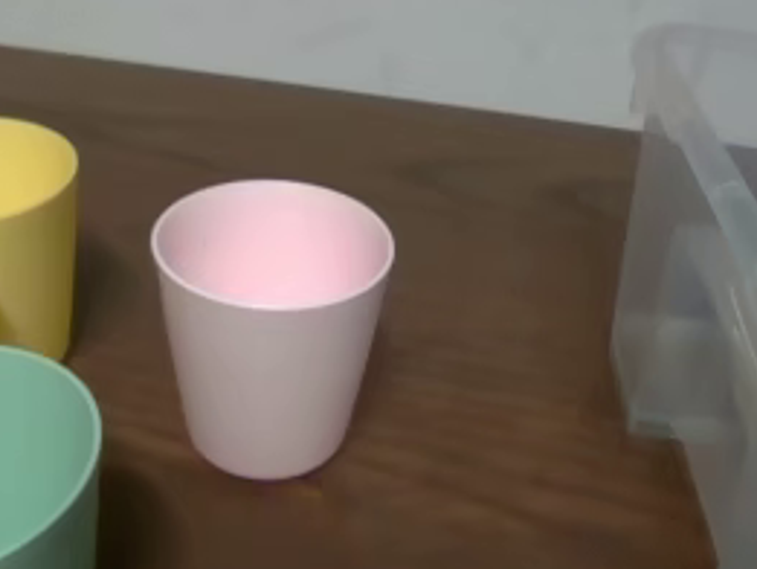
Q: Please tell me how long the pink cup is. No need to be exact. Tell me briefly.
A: The maximum extent of the pink cup is roughly 0.10 metres.
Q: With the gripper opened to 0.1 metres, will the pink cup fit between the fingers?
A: yes
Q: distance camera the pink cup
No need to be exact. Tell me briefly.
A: The distance between the lens and the pink cup is 0.34 metres.
